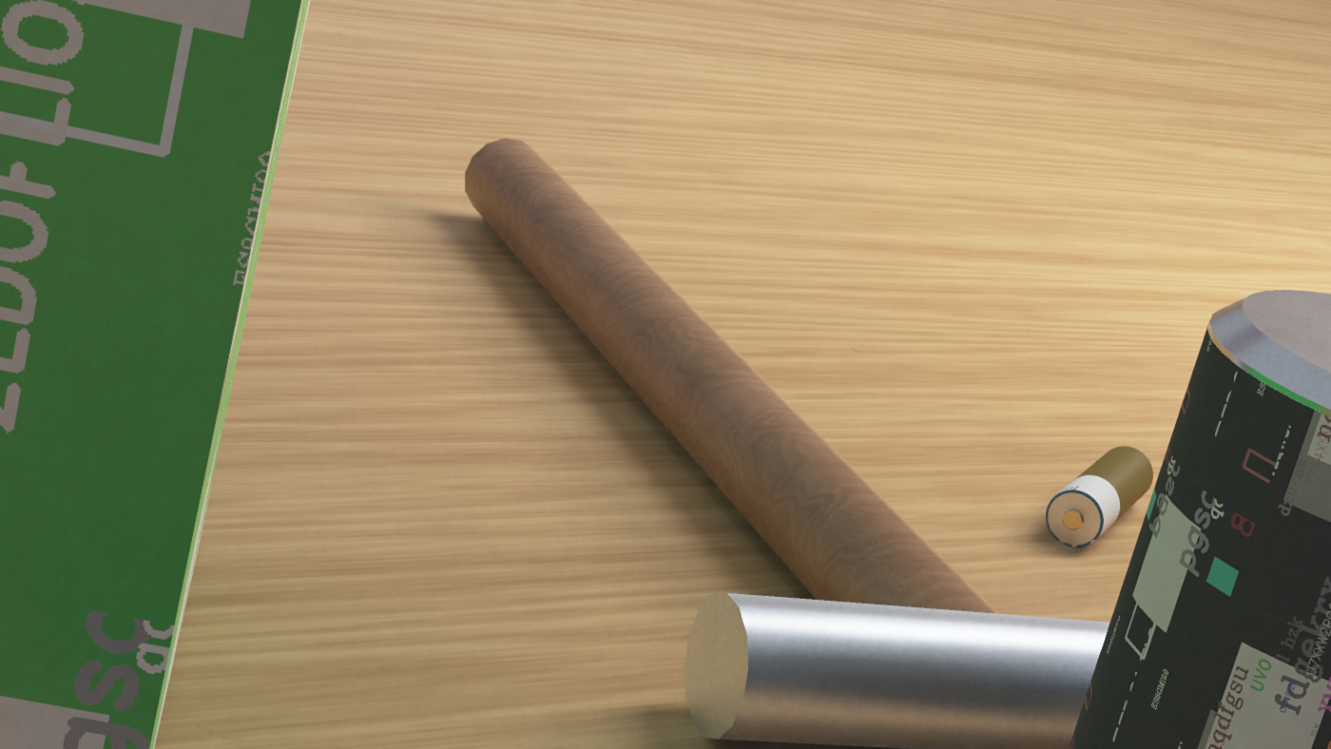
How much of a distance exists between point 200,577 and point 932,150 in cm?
58.8

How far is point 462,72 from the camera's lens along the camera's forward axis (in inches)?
36.95

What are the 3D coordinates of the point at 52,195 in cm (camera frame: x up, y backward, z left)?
(2.1, -29.8, 7.2)

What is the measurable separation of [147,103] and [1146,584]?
18.6 centimetres

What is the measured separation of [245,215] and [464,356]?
1.092 feet

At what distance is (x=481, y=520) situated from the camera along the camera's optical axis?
535 mm

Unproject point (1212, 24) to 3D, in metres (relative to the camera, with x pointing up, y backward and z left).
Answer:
(0.221, -1.605, -0.346)

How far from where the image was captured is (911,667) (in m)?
0.464

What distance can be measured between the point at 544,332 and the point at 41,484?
362 millimetres

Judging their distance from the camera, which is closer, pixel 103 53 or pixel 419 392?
pixel 103 53

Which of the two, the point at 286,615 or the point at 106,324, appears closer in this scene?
the point at 106,324

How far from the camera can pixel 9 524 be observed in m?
0.311

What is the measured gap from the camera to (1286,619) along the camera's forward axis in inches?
14.93

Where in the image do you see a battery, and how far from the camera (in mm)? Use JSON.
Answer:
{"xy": [1099, 496], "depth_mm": 609}

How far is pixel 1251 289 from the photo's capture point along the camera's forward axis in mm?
921

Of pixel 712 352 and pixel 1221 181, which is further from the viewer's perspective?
pixel 1221 181

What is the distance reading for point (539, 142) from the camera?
2.841 ft

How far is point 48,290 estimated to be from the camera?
11.87 inches
